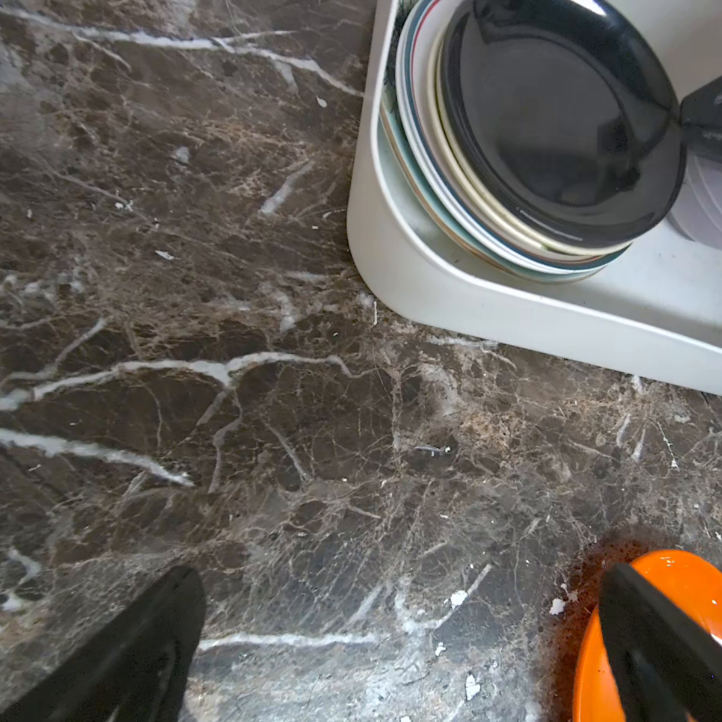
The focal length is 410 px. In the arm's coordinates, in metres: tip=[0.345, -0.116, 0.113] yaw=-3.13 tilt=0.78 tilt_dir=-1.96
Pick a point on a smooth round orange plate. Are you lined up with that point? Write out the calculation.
Smooth round orange plate: at (678, 573)
Where the gripper would land if lowered vertically: (314, 531)
Offset right in the picture ≈ 0.219 m
Offset up in the picture ≈ -0.034 m
Picture right, in the arm's axes = (cos(yaw), sin(yaw)) = (cos(-3.13), sin(-3.13)) = (-1.000, -0.012)
Picture up, in the arm's axes = (-sin(yaw), cos(yaw)) = (0.012, -1.000)
Move = offset right · picture right + offset up · picture up = 0.219 · (-1.000, -0.012) + (-0.034) · (0.012, -1.000) = (-0.219, 0.031) m
New position = tip + move = (0.345, -0.116) + (-0.219, 0.031) = (0.126, -0.085) m
Distance to move = √((-0.219)² + 0.031²) = 0.221 m
Lined up (within 0.02 m)? 0.221 ≥ 0.02, so no
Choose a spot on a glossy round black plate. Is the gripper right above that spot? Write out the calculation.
Glossy round black plate: at (558, 88)
Where the gripper would land if lowered vertically: (314, 531)
Offset right in the picture ≈ 0.115 m
Offset up in the picture ≈ 0.216 m
Picture right, in the arm's axes = (cos(yaw), sin(yaw)) = (cos(-3.13), sin(-3.13)) = (-1.000, -0.012)
Picture up, in the arm's axes = (-sin(yaw), cos(yaw)) = (0.012, -1.000)
Move = offset right · picture right + offset up · picture up = 0.115 · (-1.000, -0.012) + 0.216 · (0.012, -1.000) = (-0.112, -0.217) m
New position = tip + move = (0.345, -0.116) + (-0.112, -0.217) = (0.233, -0.333) m
Distance to move = √((-0.112)² + (-0.217)²) = 0.244 m
Lined up (within 0.02 m)? 0.244 ≥ 0.02, so no
